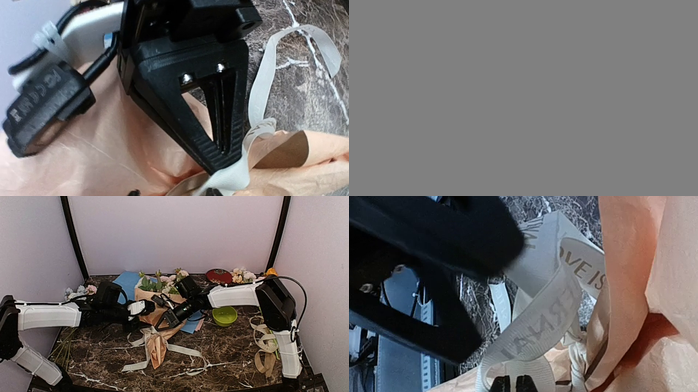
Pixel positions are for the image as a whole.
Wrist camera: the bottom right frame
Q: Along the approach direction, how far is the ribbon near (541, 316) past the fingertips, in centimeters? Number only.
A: 1.5
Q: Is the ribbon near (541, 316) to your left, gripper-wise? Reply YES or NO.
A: NO
